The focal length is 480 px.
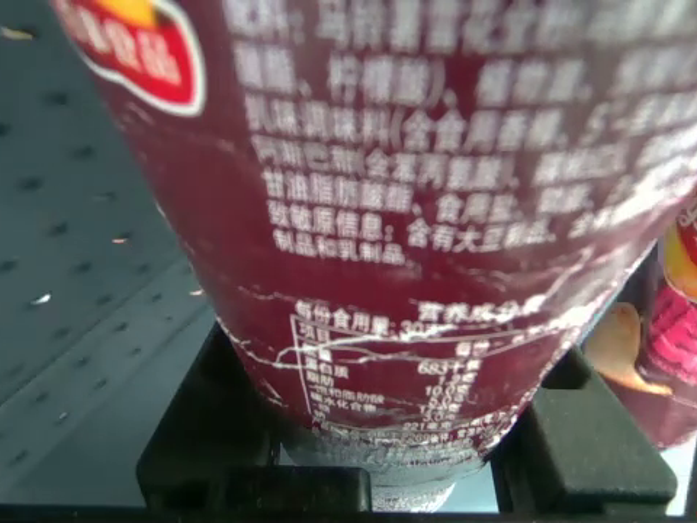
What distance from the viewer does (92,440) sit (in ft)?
0.826

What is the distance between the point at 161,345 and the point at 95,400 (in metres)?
0.048

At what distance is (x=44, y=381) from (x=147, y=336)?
6.1 cm

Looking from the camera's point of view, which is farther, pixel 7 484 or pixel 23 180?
pixel 7 484

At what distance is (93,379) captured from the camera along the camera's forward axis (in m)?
0.251

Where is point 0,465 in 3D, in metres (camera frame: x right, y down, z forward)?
(-0.167, 0.098, 0.221)

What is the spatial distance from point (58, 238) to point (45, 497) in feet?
0.458

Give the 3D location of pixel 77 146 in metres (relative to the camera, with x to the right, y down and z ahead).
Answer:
(-0.109, -0.046, 0.187)

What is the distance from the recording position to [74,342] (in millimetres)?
230

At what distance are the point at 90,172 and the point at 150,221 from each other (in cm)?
4.5

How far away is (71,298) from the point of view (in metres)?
0.217

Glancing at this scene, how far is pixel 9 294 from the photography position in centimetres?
18.9

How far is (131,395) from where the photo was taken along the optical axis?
0.269 metres

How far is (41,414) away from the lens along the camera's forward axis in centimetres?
23.0

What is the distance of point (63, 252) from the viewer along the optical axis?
0.203 meters

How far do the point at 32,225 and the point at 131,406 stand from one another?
12.6cm

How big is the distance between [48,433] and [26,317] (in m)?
0.077

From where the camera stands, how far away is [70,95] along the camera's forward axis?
6.89 inches

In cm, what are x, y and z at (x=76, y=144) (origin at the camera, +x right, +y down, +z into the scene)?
(-10.9, -4.7, 18.6)

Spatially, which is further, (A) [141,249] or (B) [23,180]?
(A) [141,249]
